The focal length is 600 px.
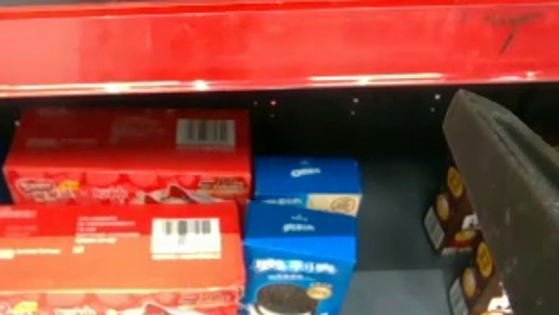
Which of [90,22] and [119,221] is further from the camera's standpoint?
[119,221]

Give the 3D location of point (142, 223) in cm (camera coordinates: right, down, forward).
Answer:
(-11.3, 5.4, 49.3)

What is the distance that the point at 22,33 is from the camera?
0.250 meters

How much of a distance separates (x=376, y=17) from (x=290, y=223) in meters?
0.289

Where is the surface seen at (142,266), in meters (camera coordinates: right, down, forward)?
(-0.107, 0.085, 0.468)

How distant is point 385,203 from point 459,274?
4.83 inches

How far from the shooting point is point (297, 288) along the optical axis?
556 mm

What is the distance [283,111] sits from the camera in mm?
747

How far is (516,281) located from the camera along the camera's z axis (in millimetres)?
115

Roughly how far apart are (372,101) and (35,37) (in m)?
0.538

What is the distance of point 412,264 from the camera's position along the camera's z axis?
68.4cm

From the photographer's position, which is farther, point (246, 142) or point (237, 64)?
point (246, 142)

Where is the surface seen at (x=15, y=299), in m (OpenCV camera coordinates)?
(-0.200, 0.109, 0.443)

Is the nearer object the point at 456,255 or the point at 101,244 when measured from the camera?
the point at 101,244

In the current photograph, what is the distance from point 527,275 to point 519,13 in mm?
201

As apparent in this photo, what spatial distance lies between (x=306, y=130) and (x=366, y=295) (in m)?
0.217

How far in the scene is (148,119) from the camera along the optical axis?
0.571 metres

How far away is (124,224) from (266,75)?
26.0 cm

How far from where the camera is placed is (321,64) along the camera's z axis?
27.9 centimetres

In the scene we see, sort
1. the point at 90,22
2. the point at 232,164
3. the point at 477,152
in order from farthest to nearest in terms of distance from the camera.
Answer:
the point at 232,164 > the point at 90,22 > the point at 477,152

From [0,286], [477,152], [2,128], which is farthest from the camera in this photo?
[2,128]

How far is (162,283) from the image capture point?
462 mm

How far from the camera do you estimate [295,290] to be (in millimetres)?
559
